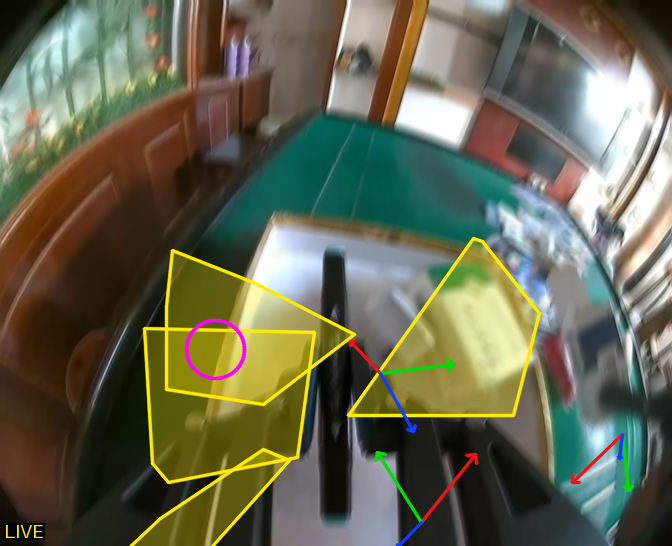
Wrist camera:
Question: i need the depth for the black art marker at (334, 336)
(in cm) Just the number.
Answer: 11.9

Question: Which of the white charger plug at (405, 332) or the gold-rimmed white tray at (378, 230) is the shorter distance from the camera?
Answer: white charger plug

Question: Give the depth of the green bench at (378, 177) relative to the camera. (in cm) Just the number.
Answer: 35.8

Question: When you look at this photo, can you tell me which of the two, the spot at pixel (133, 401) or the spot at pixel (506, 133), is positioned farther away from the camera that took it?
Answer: spot at pixel (506, 133)

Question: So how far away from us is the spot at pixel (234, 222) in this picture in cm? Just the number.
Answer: 25.1

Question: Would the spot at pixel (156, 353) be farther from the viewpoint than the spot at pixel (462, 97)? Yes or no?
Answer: No.

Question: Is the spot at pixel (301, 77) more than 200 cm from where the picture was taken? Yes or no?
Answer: No.

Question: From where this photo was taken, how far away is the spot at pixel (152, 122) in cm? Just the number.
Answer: 63.9

